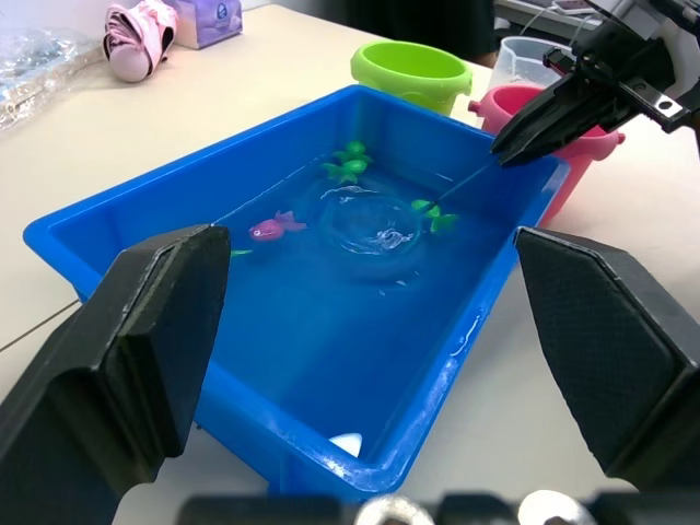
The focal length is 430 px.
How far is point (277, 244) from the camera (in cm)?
29.5
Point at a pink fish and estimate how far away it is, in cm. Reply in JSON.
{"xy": [270, 229], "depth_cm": 29.9}
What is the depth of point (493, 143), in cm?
29.7
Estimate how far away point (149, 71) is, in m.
0.503
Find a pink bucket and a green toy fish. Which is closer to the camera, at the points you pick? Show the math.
Pink bucket: at (598, 150), depth ≈ 28.0 cm
Green toy fish: at (441, 223), depth ≈ 33.0 cm
Compare the depths: 28.0 < 33.0
Closer: pink bucket
